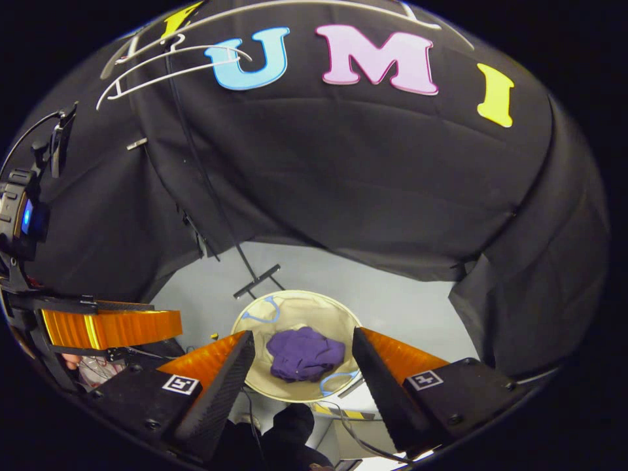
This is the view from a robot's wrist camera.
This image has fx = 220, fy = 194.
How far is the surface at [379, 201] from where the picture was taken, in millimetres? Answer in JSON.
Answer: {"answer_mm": 798}
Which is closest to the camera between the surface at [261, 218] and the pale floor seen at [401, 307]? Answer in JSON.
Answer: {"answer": "pale floor seen at [401, 307]"}
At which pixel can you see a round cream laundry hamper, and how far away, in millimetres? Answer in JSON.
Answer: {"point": [297, 347], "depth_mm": 640}
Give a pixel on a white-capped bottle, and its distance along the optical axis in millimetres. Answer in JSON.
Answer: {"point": null, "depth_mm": null}
